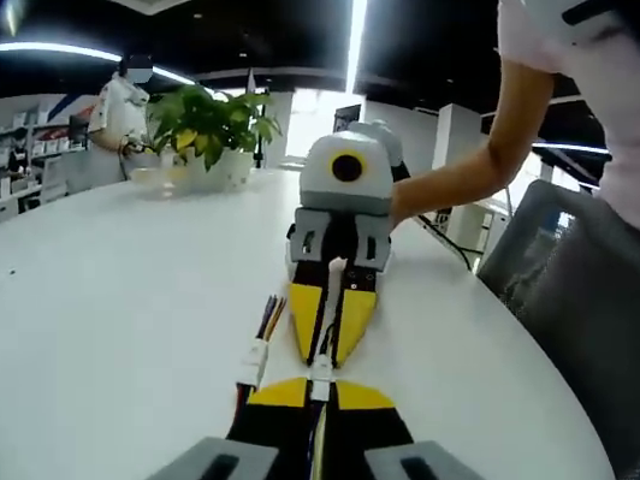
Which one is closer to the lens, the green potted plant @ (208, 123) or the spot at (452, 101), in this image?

the green potted plant @ (208, 123)

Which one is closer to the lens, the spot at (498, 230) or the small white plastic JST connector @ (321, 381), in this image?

the small white plastic JST connector @ (321, 381)

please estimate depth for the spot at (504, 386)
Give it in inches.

4.5 in

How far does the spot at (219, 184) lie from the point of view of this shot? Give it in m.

0.640 m

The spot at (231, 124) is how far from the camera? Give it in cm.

57.9 cm

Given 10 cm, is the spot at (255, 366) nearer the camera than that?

no

